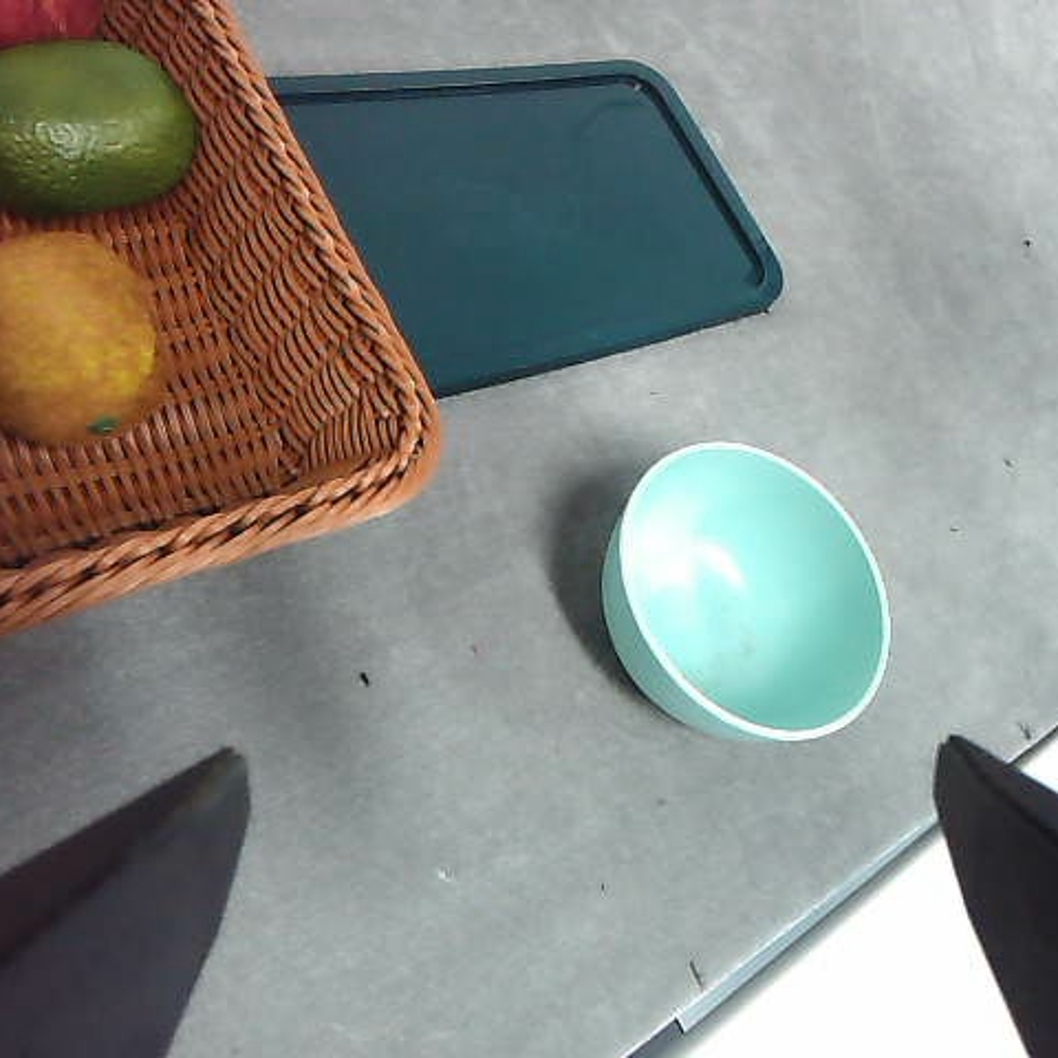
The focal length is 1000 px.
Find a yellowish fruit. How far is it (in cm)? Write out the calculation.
Location: (60, 338)
Opposite edges: (43, 233), (80, 441)
Size in pixels = sqrt((80 - 43)**2 + (441 - 233)**2) = 211 px
Physical size ~ 6.5 cm
Depth = focal length * physical size / size in pixels = 1000 * 6.5 / 211 = 30.8 cm
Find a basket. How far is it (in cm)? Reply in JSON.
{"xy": [250, 474], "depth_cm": 35.7}
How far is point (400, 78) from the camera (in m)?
0.47
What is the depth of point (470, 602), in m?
0.38
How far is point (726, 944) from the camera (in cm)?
37.2
